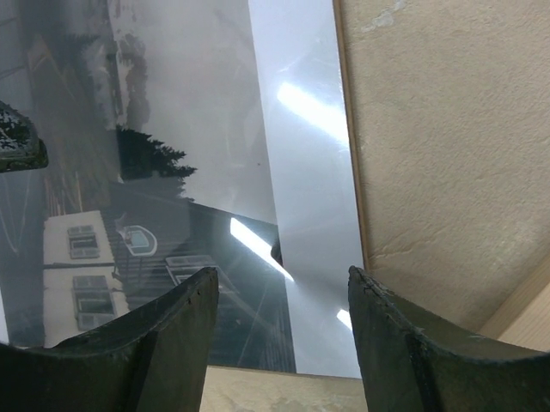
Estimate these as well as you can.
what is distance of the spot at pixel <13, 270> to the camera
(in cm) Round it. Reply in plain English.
It's 26 centimeters away.
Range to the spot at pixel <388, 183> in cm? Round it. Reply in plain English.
It's roughly 15 centimeters from the lens.
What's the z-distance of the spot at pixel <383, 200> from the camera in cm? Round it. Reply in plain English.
The depth is 15 centimeters.
